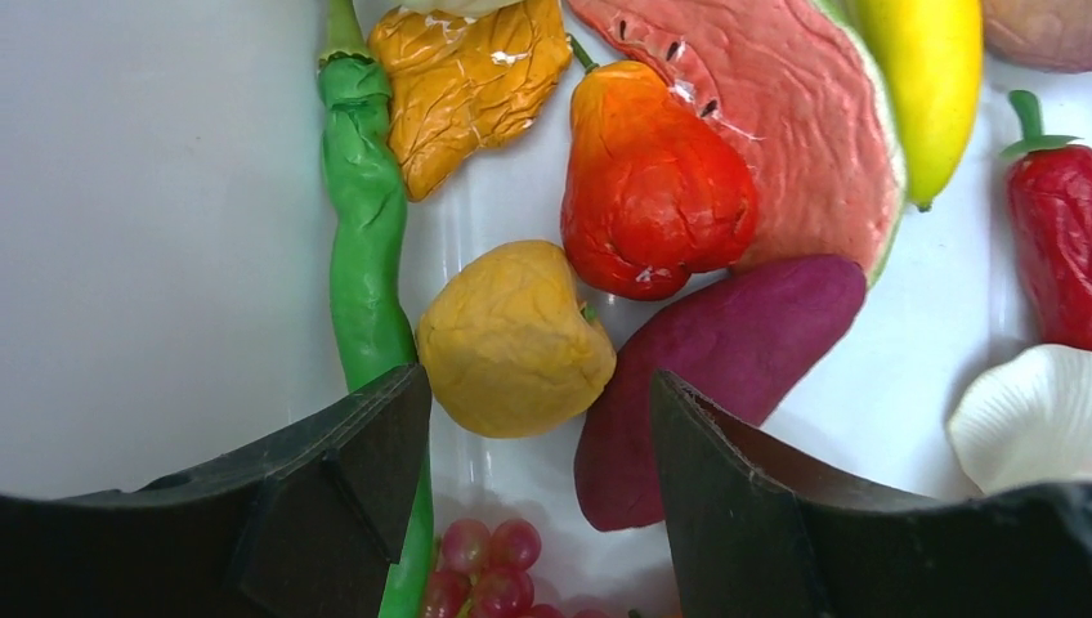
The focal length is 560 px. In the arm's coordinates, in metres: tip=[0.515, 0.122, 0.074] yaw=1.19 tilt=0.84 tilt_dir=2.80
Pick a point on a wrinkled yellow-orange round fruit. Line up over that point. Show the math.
Wrinkled yellow-orange round fruit: pixel (513, 341)
Going straight down, the gripper lands at: (537, 374)
Error right in the picture: about -0.006 m
Error up in the picture: about 0.009 m
Picture right, in the arm's axes = (cos(yaw), sin(yaw)) = (cos(1.19), sin(1.19)) = (0.372, 0.928)
Picture up, in the arm's axes = (-sin(yaw), cos(yaw)) = (-0.928, 0.372)
Move = error right * picture right + error up * picture up = -0.006 * (0.372, 0.928) + 0.009 * (-0.928, 0.372) = (-0.011, -0.002) m
New position = tip + move = (0.515, 0.122) + (-0.011, -0.002) = (0.504, 0.120) m
Distance to move = sqrt((-0.011)^2 + (-0.002)^2) = 0.011 m
Lined up already (within 0.02 m)? 0.011 < 0.02, so yes
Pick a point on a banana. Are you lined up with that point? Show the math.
Banana: pixel (920, 32)
Going straight down, the gripper lands at: (537, 374)
Error right in the picture: about 0.113 m
Error up in the picture: about 0.101 m
Picture right, in the arm's axes = (cos(yaw), sin(yaw)) = (cos(1.19), sin(1.19)) = (0.372, 0.928)
Picture up, in the arm's axes = (-sin(yaw), cos(yaw)) = (-0.928, 0.372)
Move = error right * picture right + error up * picture up = 0.113 * (0.372, 0.928) + 0.101 * (-0.928, 0.372) = (-0.052, 0.142) m
New position = tip + move = (0.515, 0.122) + (-0.052, 0.142) = (0.463, 0.264) m
Distance to move = sqrt((-0.052)^2 + 0.142^2) = 0.151 m
Lined up (within 0.02 m)? 0.151 >= 0.02, so no
